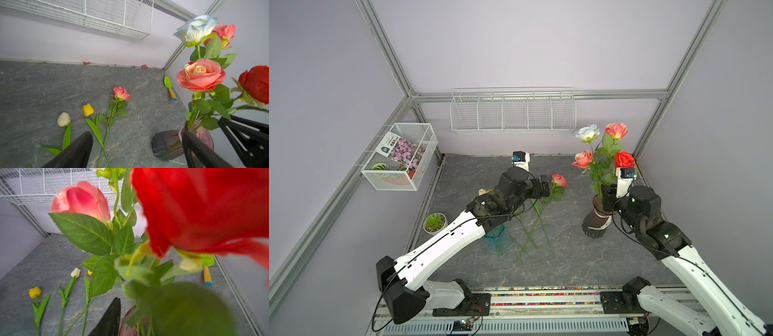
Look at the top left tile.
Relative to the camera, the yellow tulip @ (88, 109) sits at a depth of 36.9cm.
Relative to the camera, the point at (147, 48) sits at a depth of 64.1cm.
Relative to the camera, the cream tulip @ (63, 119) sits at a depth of 32.5cm.
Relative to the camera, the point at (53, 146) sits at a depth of 30.2cm.
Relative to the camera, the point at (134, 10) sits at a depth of 42.3cm.
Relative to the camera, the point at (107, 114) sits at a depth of 41.7cm.
